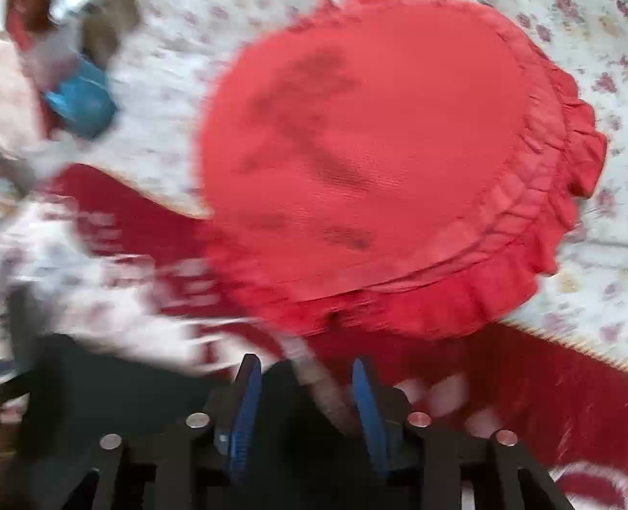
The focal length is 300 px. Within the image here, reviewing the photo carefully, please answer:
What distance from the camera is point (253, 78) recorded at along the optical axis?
0.254 meters

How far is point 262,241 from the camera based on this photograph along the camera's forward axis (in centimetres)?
25.3

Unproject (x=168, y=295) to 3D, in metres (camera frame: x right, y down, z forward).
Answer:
(-0.146, 0.039, 0.273)

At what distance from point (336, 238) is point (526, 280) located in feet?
0.501

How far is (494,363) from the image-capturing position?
6.55 inches

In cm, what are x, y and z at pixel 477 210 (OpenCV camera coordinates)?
(10.9, -3.2, 17.7)

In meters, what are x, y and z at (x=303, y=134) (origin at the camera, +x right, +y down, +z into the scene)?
(-0.008, -0.094, 0.220)

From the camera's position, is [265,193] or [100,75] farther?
[100,75]

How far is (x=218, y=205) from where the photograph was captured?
0.934 ft

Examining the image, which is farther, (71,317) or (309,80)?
(71,317)

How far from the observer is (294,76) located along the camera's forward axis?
224mm

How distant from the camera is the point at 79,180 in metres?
0.436

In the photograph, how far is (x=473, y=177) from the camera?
0.575 ft

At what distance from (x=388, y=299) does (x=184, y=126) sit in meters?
0.451

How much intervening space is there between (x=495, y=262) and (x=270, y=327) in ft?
0.584

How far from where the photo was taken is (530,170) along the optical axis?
0.163 metres

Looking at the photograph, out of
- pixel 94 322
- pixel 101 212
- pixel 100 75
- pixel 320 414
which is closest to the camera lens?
pixel 320 414

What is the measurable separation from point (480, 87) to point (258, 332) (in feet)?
0.819

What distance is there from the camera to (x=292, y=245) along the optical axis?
236 mm

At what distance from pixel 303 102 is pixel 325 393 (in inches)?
8.47

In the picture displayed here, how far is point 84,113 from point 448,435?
3.624 ft

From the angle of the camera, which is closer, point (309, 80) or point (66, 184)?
point (309, 80)

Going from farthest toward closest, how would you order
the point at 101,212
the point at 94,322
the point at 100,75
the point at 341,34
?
the point at 100,75 → the point at 101,212 → the point at 94,322 → the point at 341,34
